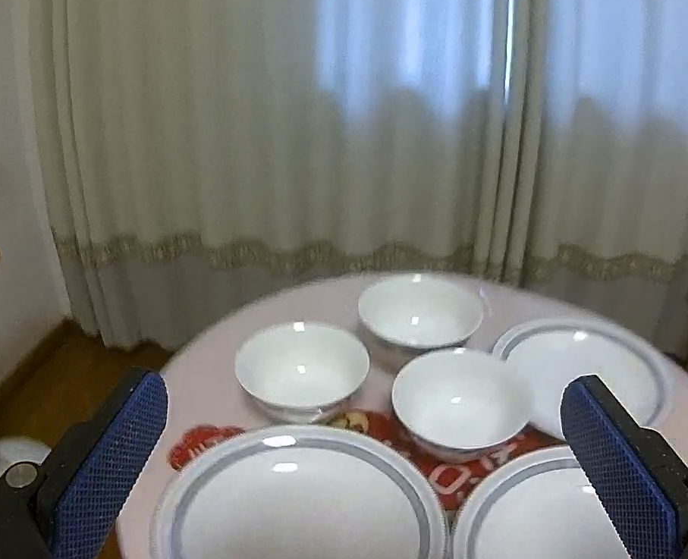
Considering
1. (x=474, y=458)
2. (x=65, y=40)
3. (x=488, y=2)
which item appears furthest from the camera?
(x=65, y=40)

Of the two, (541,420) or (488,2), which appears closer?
(541,420)

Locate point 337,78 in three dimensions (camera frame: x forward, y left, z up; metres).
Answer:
(0.725, 0.013, 0.321)

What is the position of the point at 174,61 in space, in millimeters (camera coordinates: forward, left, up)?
(779, 317, 391)

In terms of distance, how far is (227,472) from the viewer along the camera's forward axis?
0.314 metres

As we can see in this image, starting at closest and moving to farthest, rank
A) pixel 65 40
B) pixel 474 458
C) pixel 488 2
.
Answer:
pixel 474 458, pixel 488 2, pixel 65 40

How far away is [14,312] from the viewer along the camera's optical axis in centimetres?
143.3

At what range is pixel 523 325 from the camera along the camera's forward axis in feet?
1.586

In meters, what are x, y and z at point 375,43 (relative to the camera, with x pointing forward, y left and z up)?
(0.686, -0.047, 0.366)

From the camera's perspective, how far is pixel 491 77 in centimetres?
67.1

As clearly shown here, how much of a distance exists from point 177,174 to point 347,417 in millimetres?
684

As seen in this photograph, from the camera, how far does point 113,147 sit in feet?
2.941

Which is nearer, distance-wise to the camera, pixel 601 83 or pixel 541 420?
pixel 541 420

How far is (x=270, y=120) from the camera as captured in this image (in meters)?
0.785

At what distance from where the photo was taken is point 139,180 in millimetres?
909

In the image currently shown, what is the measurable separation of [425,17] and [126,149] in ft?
2.086

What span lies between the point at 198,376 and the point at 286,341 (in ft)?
0.292

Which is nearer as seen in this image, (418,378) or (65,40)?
(418,378)

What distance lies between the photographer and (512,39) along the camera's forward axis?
629mm

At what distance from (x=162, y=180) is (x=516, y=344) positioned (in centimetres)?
74.9

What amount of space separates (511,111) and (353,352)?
0.485 metres

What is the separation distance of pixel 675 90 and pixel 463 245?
472 mm

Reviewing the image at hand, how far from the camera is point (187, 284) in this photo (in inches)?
40.56
